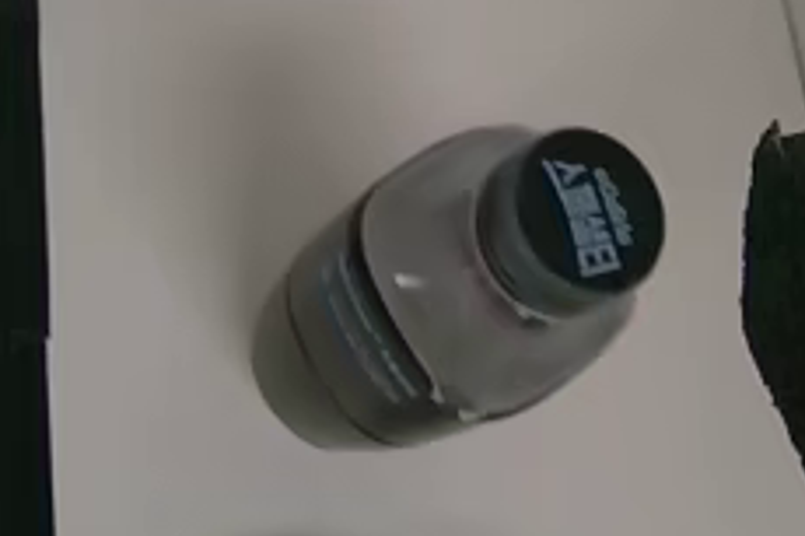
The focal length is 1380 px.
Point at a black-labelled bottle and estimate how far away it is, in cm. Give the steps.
Location: (470, 285)
Opposite edges: (381, 180), (540, 398)
Apparent size = √((540 − 381)² + (398 − 180)²) = 270 px
Physical size ≈ 6.4 cm
Depth = focal length × physical size ÷ apparent size = 1380 × 6.4 ÷ 270 = 32.7 cm
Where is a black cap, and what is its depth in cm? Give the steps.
Location: (572, 208)
Opposite edges: (488, 252), (655, 188)
Apparent size = √((655 − 488)² + (252 − 188)²) = 179 px
Physical size ≈ 4.1 cm
Depth = focal length × physical size ÷ apparent size = 1380 × 4.1 ÷ 179 = 31.6 cm
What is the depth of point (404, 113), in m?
0.484
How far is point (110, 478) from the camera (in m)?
0.404
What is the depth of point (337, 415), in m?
0.383
